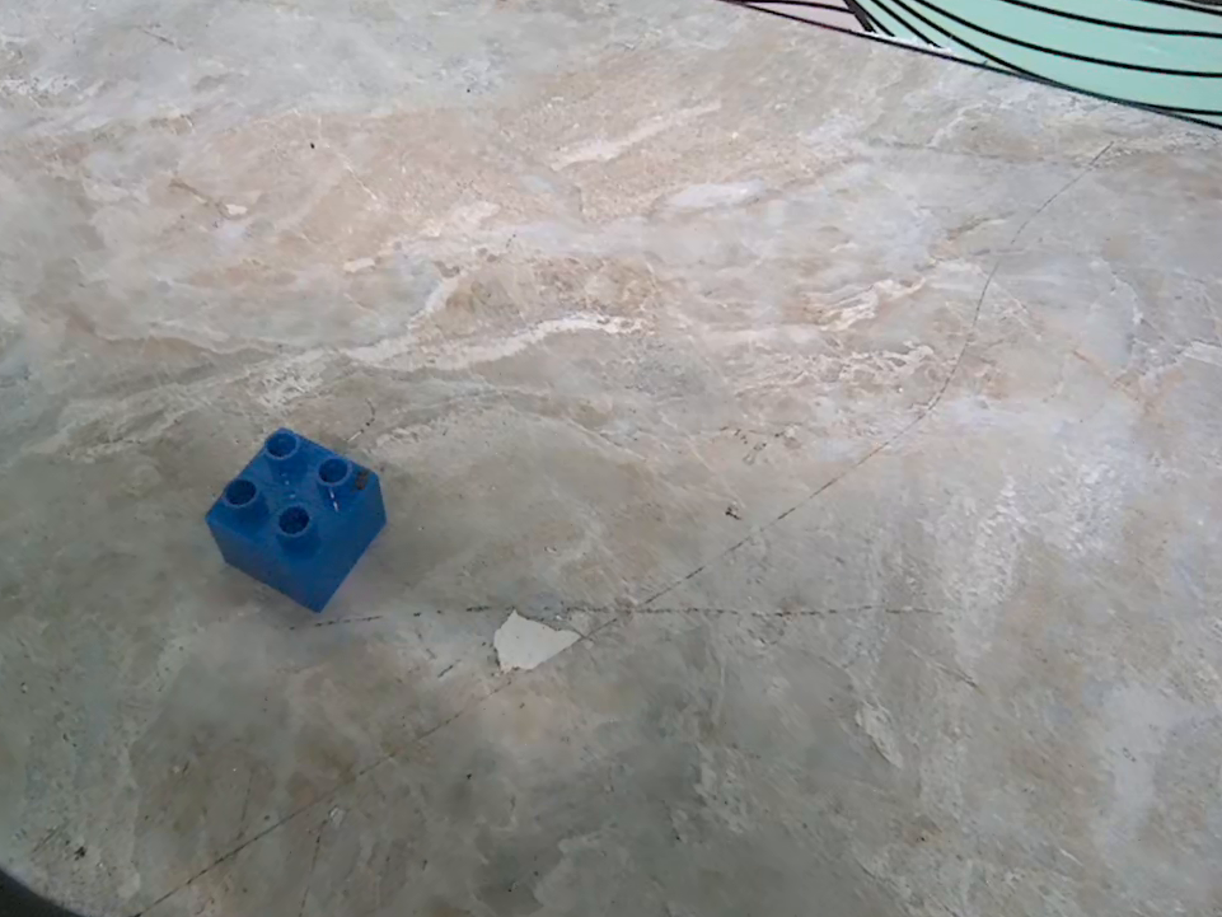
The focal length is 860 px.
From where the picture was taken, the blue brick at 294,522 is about 0.212 m away.
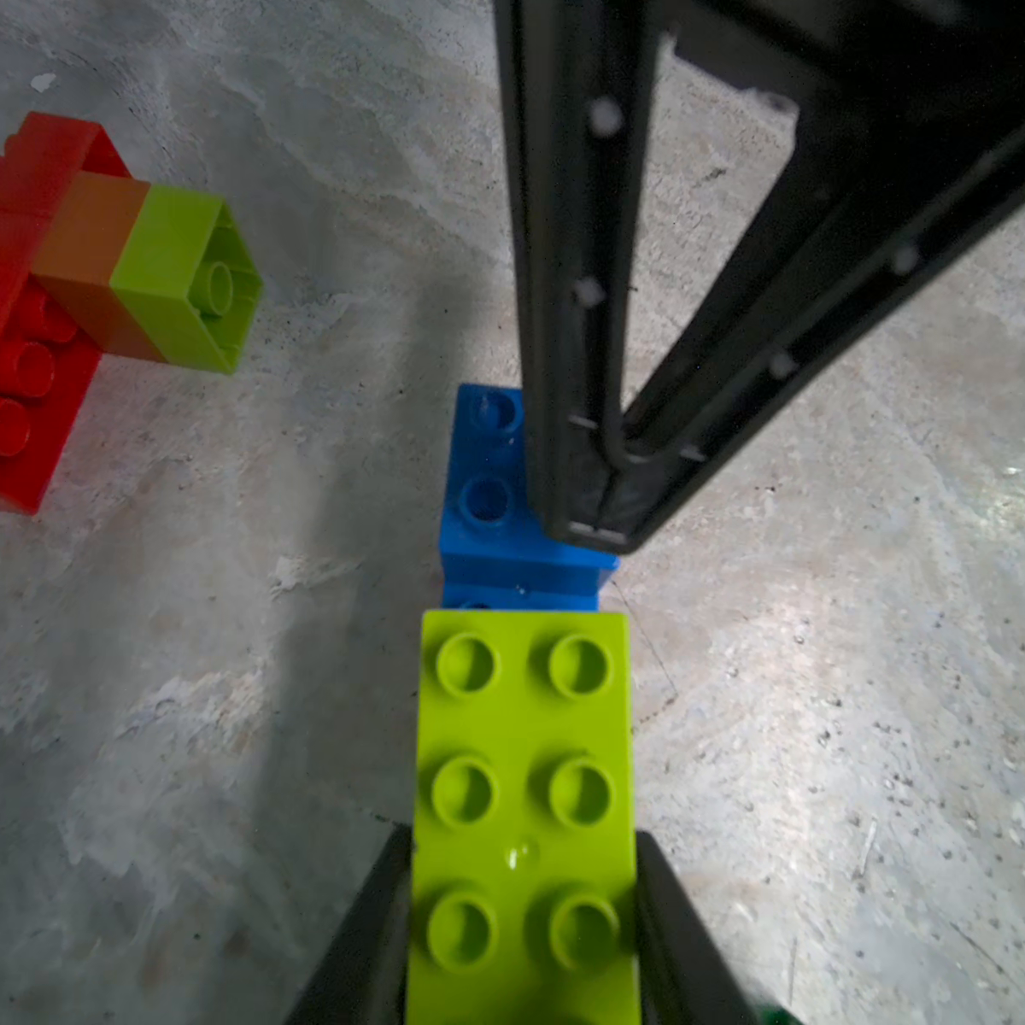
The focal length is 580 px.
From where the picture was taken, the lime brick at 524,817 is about 0.081 m away.
